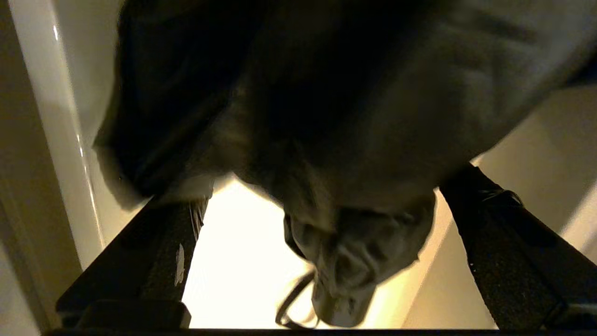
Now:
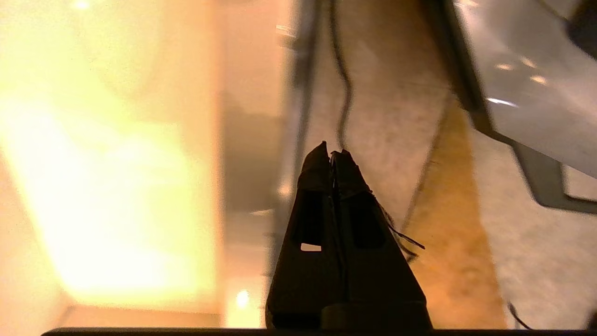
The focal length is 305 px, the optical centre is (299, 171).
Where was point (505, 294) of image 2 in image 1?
out of view
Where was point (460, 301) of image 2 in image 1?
out of view
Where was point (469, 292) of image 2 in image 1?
out of view
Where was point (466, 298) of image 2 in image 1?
out of view
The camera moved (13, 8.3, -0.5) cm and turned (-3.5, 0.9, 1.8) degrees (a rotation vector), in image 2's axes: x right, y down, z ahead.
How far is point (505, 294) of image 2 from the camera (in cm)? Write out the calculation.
Same point in image 1: out of view, so can't triangulate
Depth by eye ~ 73.2 cm
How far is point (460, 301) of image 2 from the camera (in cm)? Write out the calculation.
Same point in image 1: out of view, so can't triangulate
Depth by eye ~ 75.3 cm
